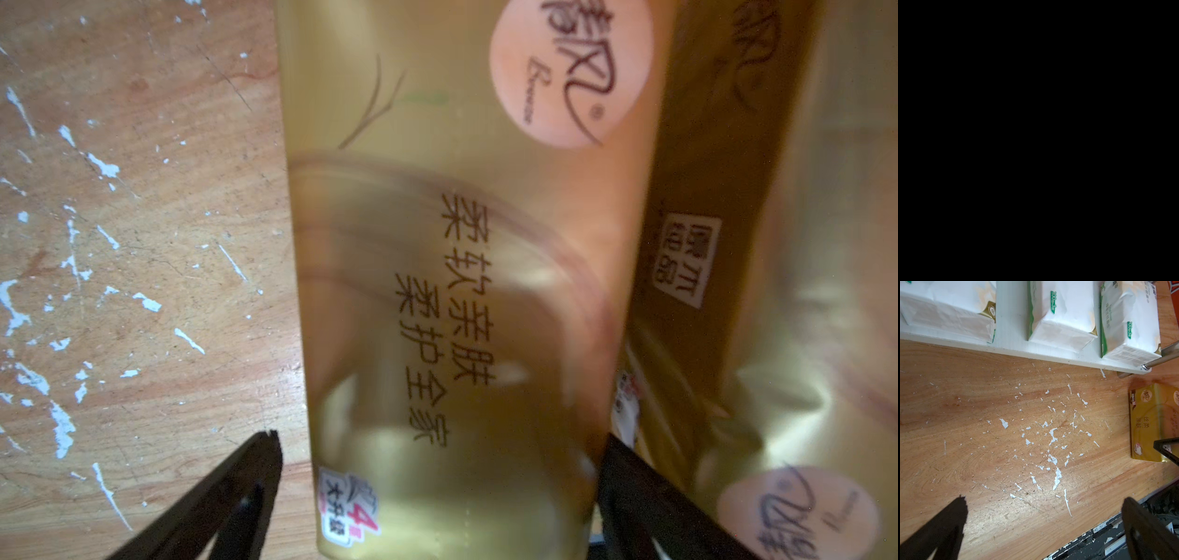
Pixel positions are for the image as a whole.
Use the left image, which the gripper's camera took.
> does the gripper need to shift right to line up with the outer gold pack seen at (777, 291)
yes
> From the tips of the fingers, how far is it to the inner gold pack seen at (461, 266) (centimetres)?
5.7
